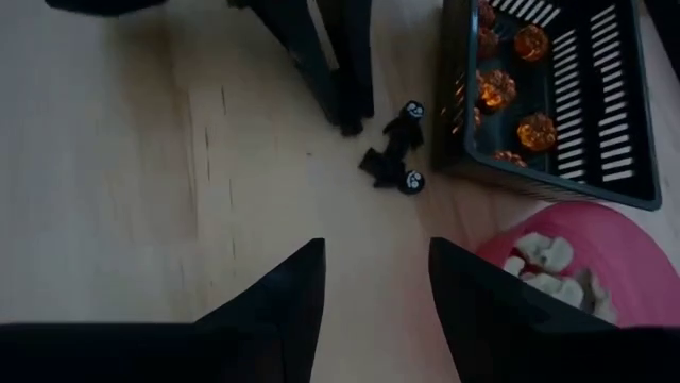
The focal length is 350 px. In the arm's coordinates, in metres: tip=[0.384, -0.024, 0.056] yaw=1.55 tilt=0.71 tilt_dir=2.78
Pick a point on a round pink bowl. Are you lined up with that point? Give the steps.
Round pink bowl: pixel (617, 250)
Where the gripper would land, going straight down: (327, 269)
Gap right in the picture ≈ 0.157 m
Gap up in the picture ≈ 0.012 m
Picture right, in the arm's axes = (cos(yaw), sin(yaw)) = (cos(1.55), sin(1.55)) = (0.021, 1.000)
Picture up, in the arm's axes = (-sin(yaw), cos(yaw)) = (-1.000, 0.021)
Move = gap right × picture right + gap up × picture up = 0.157 × (0.021, 1.000) + 0.012 × (-1.000, 0.021) = (-0.009, 0.157) m
New position = tip + move = (0.384, -0.024) + (-0.009, 0.157) = (0.375, 0.133) m
Distance to move = √((-0.009)² + 0.157²) = 0.157 m
Lined up (within 0.02 m)? 0.157 ≥ 0.02, so no
